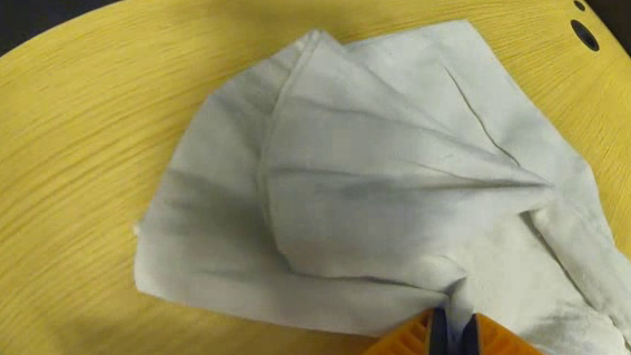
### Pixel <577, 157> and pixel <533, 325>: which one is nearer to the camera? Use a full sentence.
Between pixel <533, 325> and pixel <577, 157>, the nearer to the camera turns out to be pixel <533, 325>.

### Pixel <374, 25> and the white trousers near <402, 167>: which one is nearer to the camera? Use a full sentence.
Between the white trousers near <402, 167> and pixel <374, 25>, the nearer to the camera turns out to be the white trousers near <402, 167>.

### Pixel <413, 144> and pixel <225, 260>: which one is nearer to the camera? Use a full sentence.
Between pixel <225, 260> and pixel <413, 144>, the nearer to the camera turns out to be pixel <225, 260>.

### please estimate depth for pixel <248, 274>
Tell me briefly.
Measured from the camera, pixel <248, 274> is 12.8 centimeters away.

